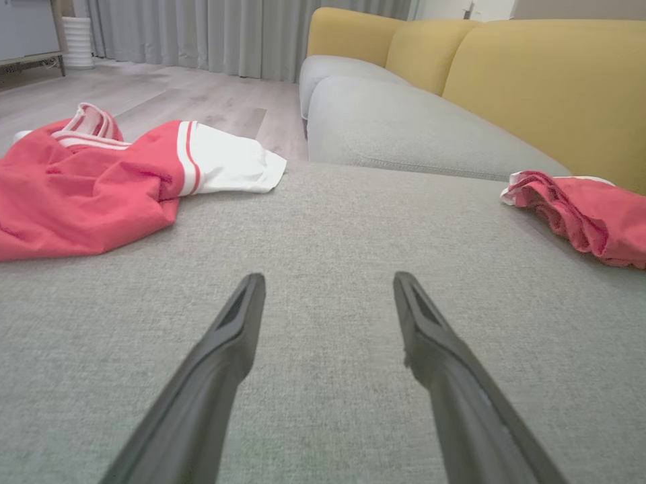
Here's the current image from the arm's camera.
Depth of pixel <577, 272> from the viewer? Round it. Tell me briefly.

About 10 inches from the camera.

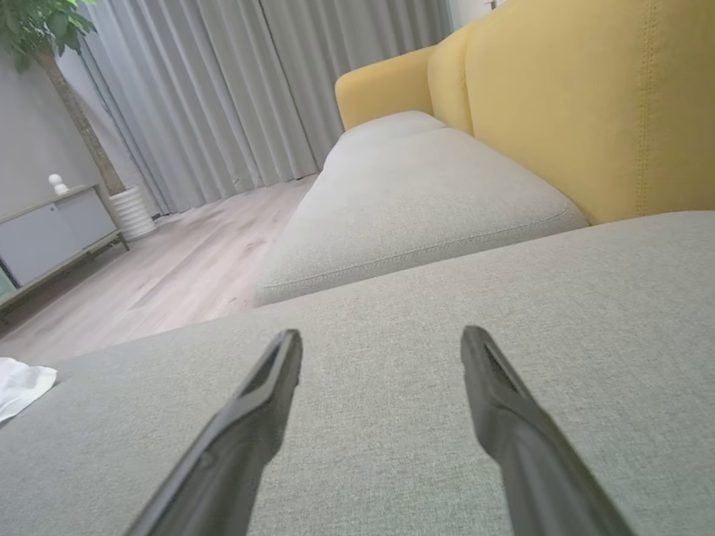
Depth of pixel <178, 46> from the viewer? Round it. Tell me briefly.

About 139 inches from the camera.

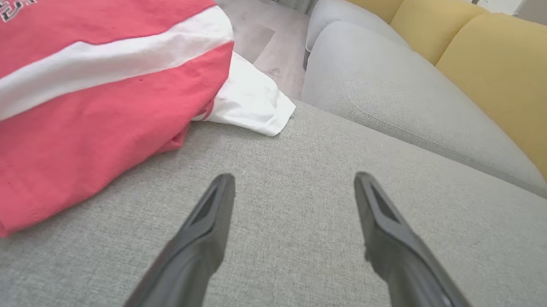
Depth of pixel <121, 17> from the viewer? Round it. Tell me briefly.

About 9 inches from the camera.

